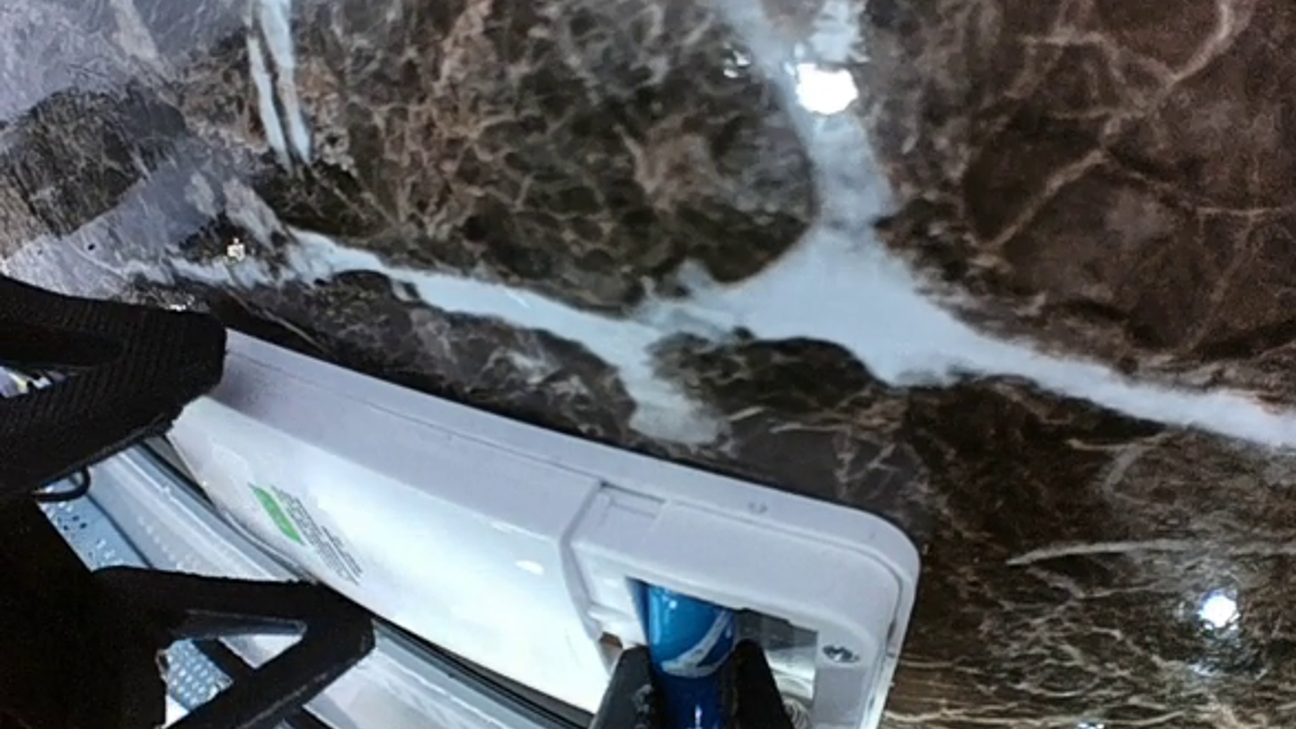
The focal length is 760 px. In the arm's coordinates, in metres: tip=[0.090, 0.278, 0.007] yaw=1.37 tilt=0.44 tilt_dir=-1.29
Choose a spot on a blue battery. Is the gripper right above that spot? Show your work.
Blue battery: at (689, 630)
Where the gripper would land: (688, 672)
Error right in the picture ~ 0.002 m
Error up in the picture ~ 0.021 m
Picture right, in the arm's axes = (cos(yaw), sin(yaw)) = (cos(1.37), sin(1.37)) = (0.199, 0.980)
Picture up, in the arm's axes = (-sin(yaw), cos(yaw)) = (-0.980, 0.199)
Move = error right * picture right + error up * picture up = 0.002 * (0.199, 0.980) + 0.021 * (-0.980, 0.199) = (-0.020, 0.006) m
Target = tip + move = (0.090, 0.278) + (-0.020, 0.006) = (0.070, 0.284) m
Length of the move = sqrt((-0.020)**2 + 0.006**2) = 0.021 m
Lined up (within 0.02 m)? 0.021 >= 0.02, so no
